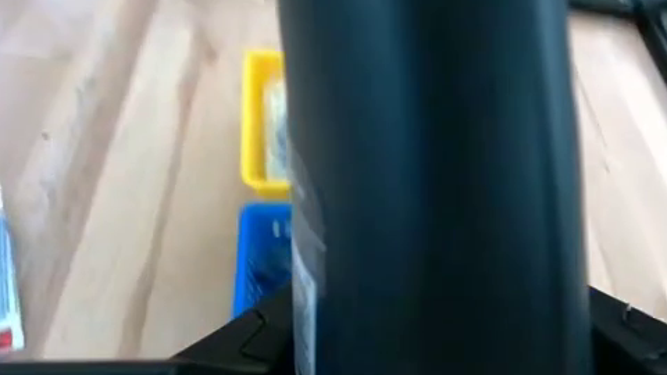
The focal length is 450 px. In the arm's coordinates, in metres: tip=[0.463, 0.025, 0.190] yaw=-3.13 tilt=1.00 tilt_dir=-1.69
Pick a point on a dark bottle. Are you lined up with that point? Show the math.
Dark bottle: pixel (431, 122)
Where the gripper would land if lowered vertically: (420, 270)
Gap right in the image ≈ -0.016 m, after correcting for the viewing angle (in raw pixels, the point is right of the landing spot)
Gap up in the image ≈ -0.011 m, after correcting for the viewing angle (in raw pixels, the point is above the landing spot)
Image right, in the arm's axes = (cos(yaw), sin(yaw)) = (cos(-3.13), sin(-3.13)) = (-1.000, -0.012)
Image up, in the arm's axes = (-sin(yaw), cos(yaw)) = (0.012, -1.000)
Move = gap right * image right + gap up * image up = -0.016 * (-1.000, -0.012) + (-0.011) * (0.012, -1.000) = (0.016, 0.011) m
Target = tip + move = (0.463, 0.025) + (0.016, 0.011) = (0.479, 0.036) m
Distance to move = sqrt(0.016^2 + 0.011^2) = 0.019 m
Lined up (within 0.02 m)? 0.019 < 0.02, so yes
